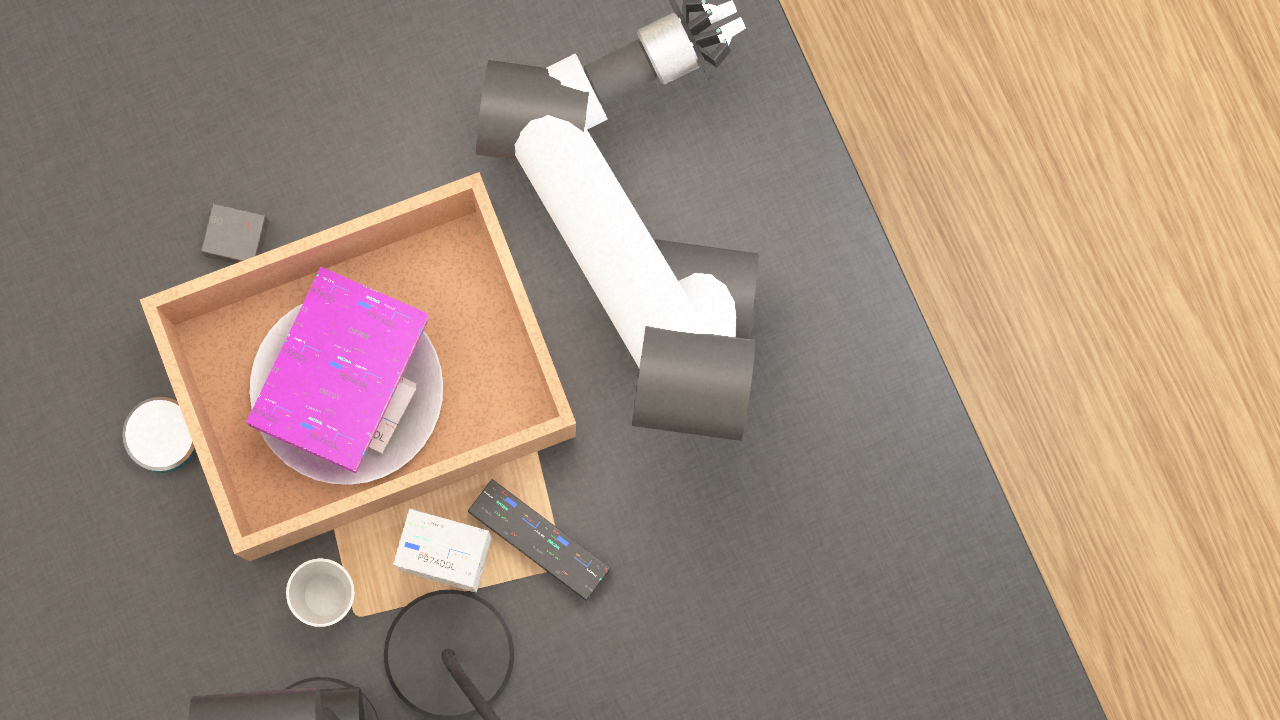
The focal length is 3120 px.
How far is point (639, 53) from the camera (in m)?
3.404
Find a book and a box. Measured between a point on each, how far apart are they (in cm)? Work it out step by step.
Book: at (338, 370), depth ≈ 348.4 cm
Box: at (234, 234), depth ≈ 357.3 cm
Gap in the image plane ≈ 20.1 cm
Depth gap = 357.3 - 348.4 = 8.9 cm
Distance = √(gap in the image plane² + depth gap²) = √(20.1² + 8.9²) = 22.0 cm
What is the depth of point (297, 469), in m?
3.564
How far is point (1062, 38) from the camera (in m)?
4.597
